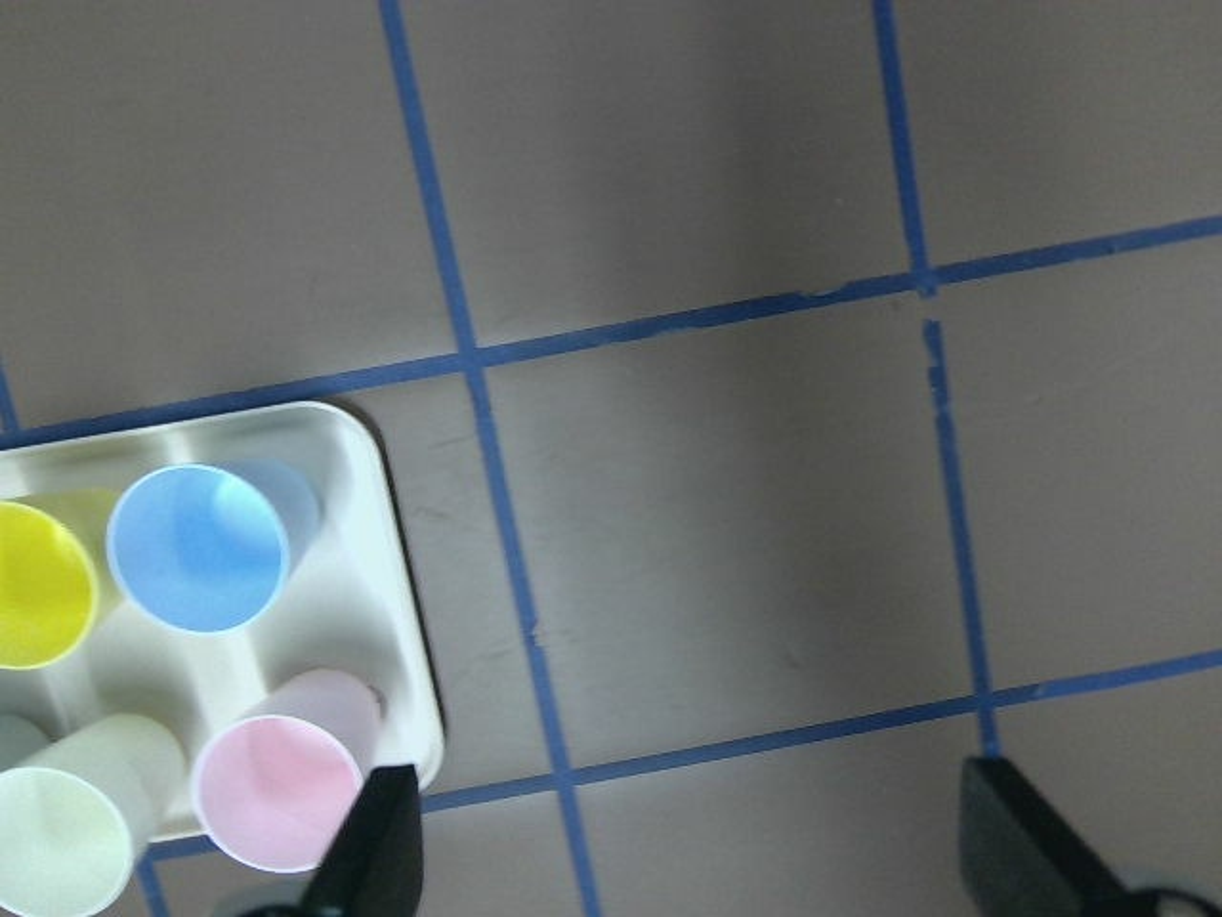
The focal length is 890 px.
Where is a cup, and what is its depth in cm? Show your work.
Position in the image: (277, 782)
Edges: (232, 854), (339, 671)
Size in the image = √((339 − 232)² + (854 − 671)²) = 212 px
Real size ≈ 9.9 cm
Distance = focal length × real size ÷ size in the image = 890 × 9.9 ÷ 212 = 41.6 cm
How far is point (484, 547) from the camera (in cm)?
47.8
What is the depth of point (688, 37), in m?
0.442
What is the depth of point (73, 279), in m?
0.447
